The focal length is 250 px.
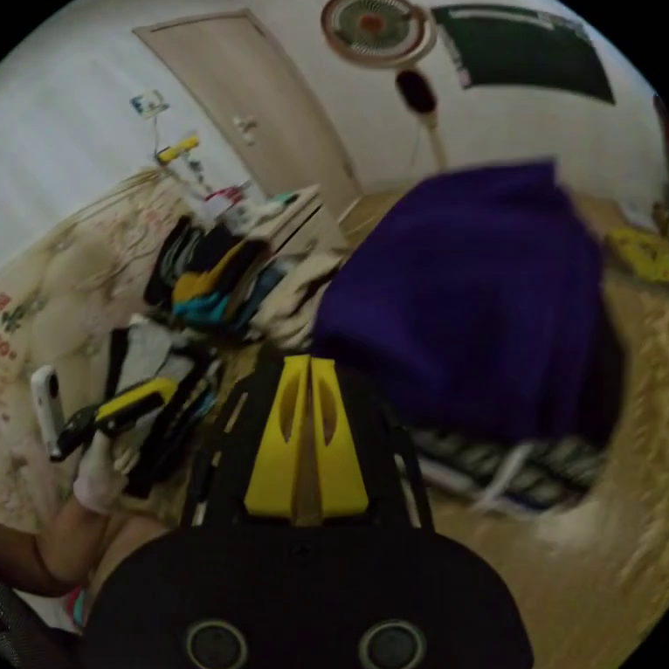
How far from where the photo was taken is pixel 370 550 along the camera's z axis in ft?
0.130

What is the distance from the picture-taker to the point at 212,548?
0.118 ft

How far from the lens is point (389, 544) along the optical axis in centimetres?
4.1

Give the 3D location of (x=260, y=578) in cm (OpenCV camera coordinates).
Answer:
(-1.4, 4.9, 3.2)

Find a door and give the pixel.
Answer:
(267, 109)

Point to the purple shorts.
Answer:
[477,292]

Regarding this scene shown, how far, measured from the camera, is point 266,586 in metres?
0.031

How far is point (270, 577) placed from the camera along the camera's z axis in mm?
32

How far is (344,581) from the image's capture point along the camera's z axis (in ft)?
0.109

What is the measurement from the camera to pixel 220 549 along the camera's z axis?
0.036 m

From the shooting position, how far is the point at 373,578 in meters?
0.034

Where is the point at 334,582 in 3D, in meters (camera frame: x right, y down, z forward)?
(0.001, 0.049, 0.033)
